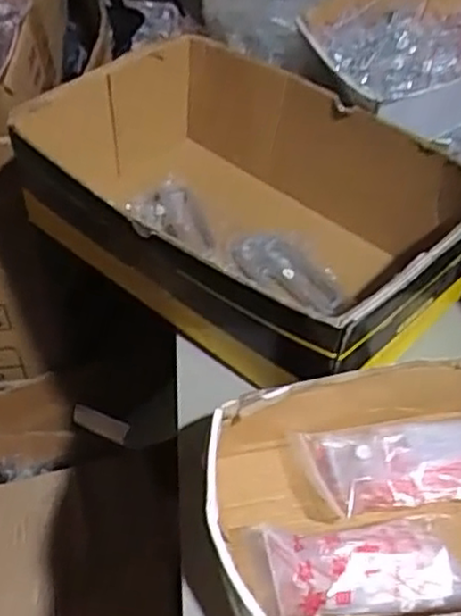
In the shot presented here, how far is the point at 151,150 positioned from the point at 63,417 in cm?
42.1

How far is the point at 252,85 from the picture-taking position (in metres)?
0.686

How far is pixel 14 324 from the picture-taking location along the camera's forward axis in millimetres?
887

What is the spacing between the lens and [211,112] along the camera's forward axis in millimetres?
736

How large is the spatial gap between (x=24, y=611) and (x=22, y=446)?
0.235 m

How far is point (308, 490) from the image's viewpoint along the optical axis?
482 mm

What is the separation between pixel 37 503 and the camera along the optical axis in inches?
37.98

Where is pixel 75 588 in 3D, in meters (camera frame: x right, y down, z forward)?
(-0.203, 0.364, 0.880)

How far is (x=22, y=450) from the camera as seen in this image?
3.320 feet

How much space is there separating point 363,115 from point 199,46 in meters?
0.173

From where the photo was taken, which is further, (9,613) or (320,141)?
(9,613)

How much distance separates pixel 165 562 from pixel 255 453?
1.394 feet

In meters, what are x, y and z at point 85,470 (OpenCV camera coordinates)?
(-0.202, 0.225, 0.962)

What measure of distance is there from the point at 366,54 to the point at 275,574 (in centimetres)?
49.3

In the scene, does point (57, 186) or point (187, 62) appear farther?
point (187, 62)

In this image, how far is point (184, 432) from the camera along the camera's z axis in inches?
20.59

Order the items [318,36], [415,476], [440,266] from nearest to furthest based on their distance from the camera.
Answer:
[415,476], [440,266], [318,36]

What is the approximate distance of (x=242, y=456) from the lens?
49.5cm

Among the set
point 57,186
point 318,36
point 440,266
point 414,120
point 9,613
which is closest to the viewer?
point 440,266

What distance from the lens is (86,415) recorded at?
3.283 feet

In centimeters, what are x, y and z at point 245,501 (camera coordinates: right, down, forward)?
(1.0, 13.3, 47.7)

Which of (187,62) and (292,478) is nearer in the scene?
(292,478)

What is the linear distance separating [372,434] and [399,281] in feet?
0.347
